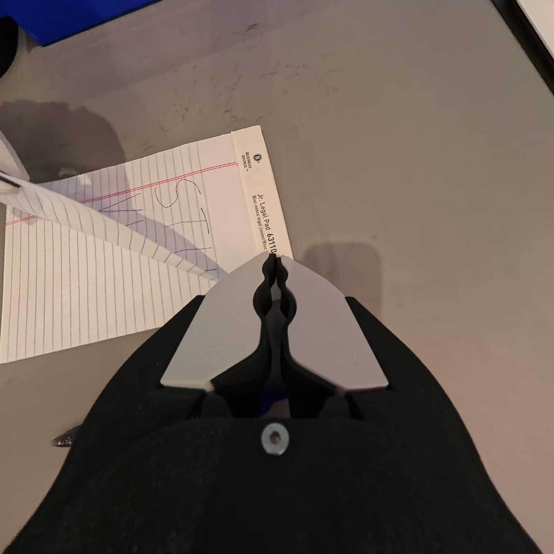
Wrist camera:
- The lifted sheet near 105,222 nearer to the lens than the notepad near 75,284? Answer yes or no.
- yes
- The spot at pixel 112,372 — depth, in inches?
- Its depth is about 5.8 inches.
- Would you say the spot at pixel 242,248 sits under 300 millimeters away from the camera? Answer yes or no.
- yes
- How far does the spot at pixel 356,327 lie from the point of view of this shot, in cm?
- The depth is 8.1 centimeters.
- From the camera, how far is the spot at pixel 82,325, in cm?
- Maybe 15.5 centimeters.
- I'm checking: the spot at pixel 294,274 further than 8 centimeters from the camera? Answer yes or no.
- yes
